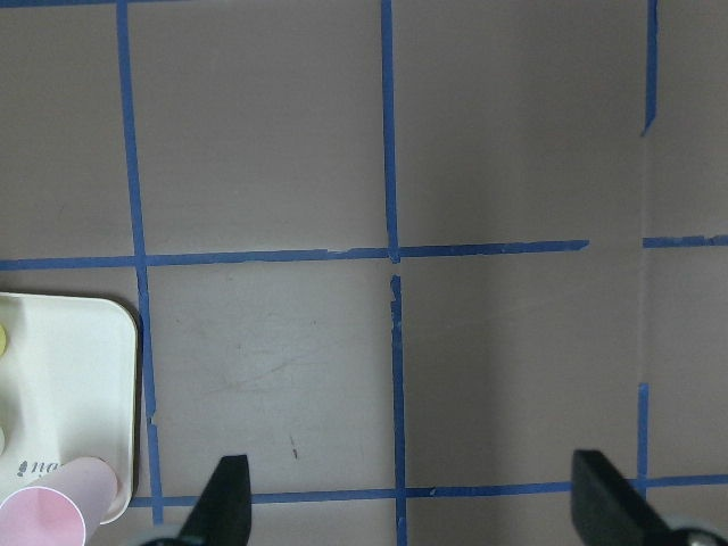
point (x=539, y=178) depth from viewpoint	0.495 m
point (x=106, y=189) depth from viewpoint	0.491 m
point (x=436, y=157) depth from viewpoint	0.491 m
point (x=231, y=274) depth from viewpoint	0.503 m
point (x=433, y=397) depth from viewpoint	0.521 m
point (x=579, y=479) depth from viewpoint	0.136 m
